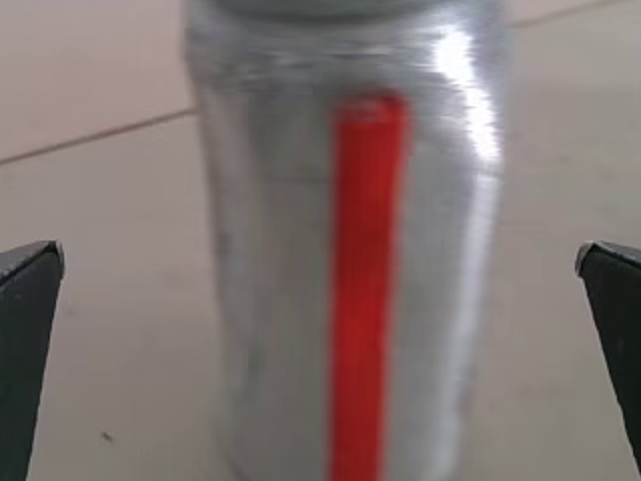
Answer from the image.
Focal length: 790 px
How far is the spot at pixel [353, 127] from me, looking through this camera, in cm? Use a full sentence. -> In this image, the depth of the spot at pixel [353, 127] is roughly 11.3 cm.
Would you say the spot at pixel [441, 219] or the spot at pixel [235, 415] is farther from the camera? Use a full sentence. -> As for the spot at pixel [441, 219] and the spot at pixel [235, 415], the farther away is the spot at pixel [235, 415].
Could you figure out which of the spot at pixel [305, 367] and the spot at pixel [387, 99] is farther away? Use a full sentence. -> Between the spot at pixel [305, 367] and the spot at pixel [387, 99], the one lying at greater depth is the spot at pixel [305, 367].
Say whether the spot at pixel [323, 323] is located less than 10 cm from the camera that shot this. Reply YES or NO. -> NO.
